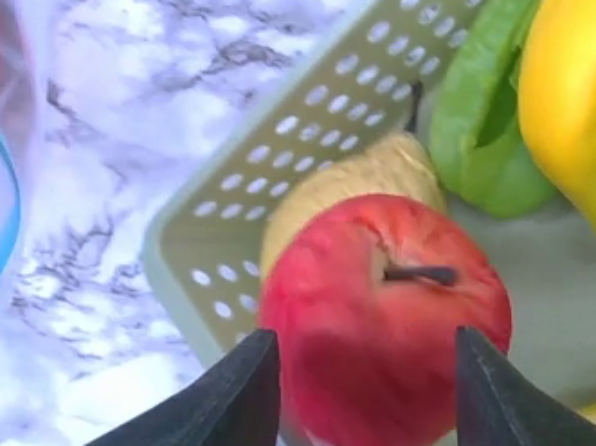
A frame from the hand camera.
Q: Estimate depth: pixel (x=71, y=36).
A) 166 mm
B) 392 mm
C) 255 mm
A: B
Q: Estimate depth: pixel (x=456, y=130).
A) 913 mm
B) 376 mm
C) 241 mm
D) 586 mm
A: C
Q: Estimate depth: pixel (x=11, y=198).
A) 416 mm
B) 620 mm
A: A
Q: Estimate depth: pixel (x=427, y=146).
A) 170 mm
B) 602 mm
C) 259 mm
D) 394 mm
A: C
